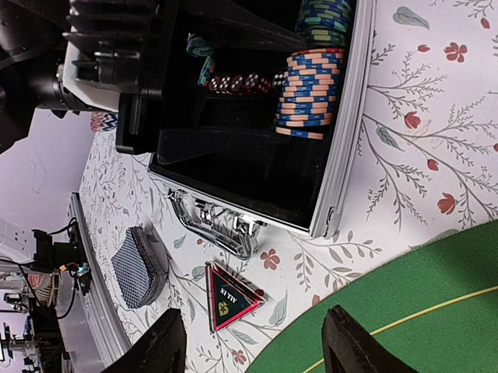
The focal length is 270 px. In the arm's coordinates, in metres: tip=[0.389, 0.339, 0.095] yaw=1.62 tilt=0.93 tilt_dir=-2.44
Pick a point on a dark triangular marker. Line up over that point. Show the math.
Dark triangular marker: at (232, 299)
Going straight down, the gripper lands at: (336, 288)
Error right in the picture ≈ -0.090 m
Error up in the picture ≈ -0.014 m
Picture right, in the arm's axes = (cos(yaw), sin(yaw)) = (cos(1.62), sin(1.62)) = (-0.049, 0.999)
Picture up, in the arm's axes = (-sin(yaw), cos(yaw)) = (-0.999, -0.049)
Move = error right · picture right + error up · picture up = -0.090 · (-0.049, 0.999) + (-0.014) · (-0.999, -0.049) = (0.018, -0.089) m
Target = tip + move = (0.389, 0.339) + (0.018, -0.089) = (0.407, 0.250) m
Length of the move = √(0.018² + (-0.089)²) = 0.091 m
Already lined up (within 0.02 m)? 0.091 ≥ 0.02, so no
